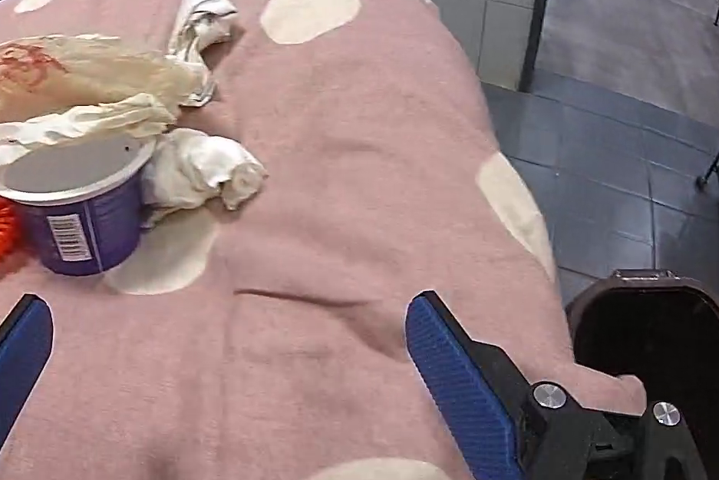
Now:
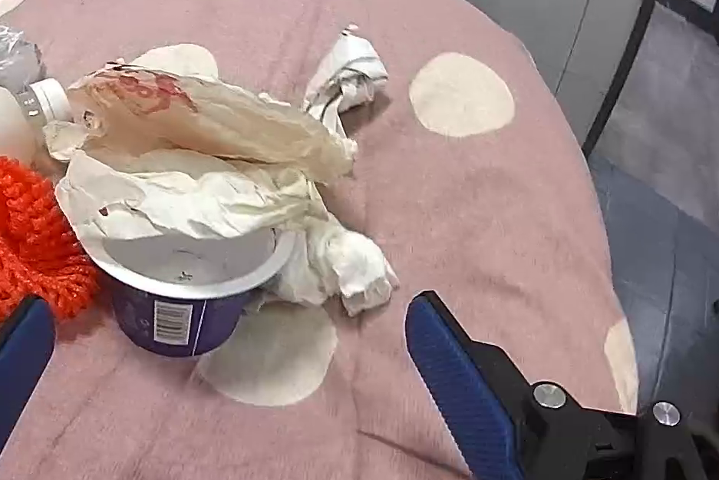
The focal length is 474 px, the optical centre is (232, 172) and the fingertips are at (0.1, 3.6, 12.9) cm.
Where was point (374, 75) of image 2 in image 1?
[221, 12]
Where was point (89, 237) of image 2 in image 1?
out of view
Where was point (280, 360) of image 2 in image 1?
[173, 258]
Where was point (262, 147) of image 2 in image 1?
[126, 88]
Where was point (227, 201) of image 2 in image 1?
[75, 115]
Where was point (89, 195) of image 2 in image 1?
out of view
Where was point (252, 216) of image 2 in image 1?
[94, 121]
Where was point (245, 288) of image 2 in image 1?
[113, 186]
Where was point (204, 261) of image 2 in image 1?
[72, 170]
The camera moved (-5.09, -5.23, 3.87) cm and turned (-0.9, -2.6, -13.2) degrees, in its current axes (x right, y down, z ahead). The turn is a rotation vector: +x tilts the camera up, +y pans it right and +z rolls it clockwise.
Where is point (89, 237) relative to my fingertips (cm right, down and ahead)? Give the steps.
In image 1: out of view, so can't triangulate
Depth ≈ 17.5 cm
Right of the camera ≈ -5.5 cm
Down from the camera ≈ 2.5 cm
From the fingertips = (right, down, depth) − fingertips = (-5.5, 2.5, 17.5) − (0.1, 3.6, 12.9) = (-5.6, -1.1, 4.6) cm
Would closing now pinch that exact spot? no
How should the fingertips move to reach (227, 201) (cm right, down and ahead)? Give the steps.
In image 1: (75, 115)
Lens distortion: small
Corrected for the turn = (75, 115) rotated by (0.9, 2.6, 13.2) degrees = (116, 77)
Disparity in y = 77 − 201 = -124 px
Pixels from centre = 77 − 172 = -95 px
Depth = (focal length × move down − pixels from centre × move ahead) ÷ disparity = (474 × (-5.23) − (-95) × 3.87) ÷ (-124) = (-2479.02 − (-367.65)) ÷ (-124) = -2111.37 ÷ (-124) = 17.0 cm
Right of the camera = (x − centre x) × depth ÷ focal length = (227 − 232) × 17.0 ÷ 474 = -0.2 cm
Down from the camera = (y − centre y) × depth ÷ focal length = (201 − 172) × 17.0 ÷ 474 = 1.0 cm
From the fingertips = (right, down, depth) − fingertips = (-0.2, 1.0, 17.0) − (0.1, 3.6, 12.9) = (-0.3, -2.6, 4.1) cm
Would closing now pinch that exact spot? no
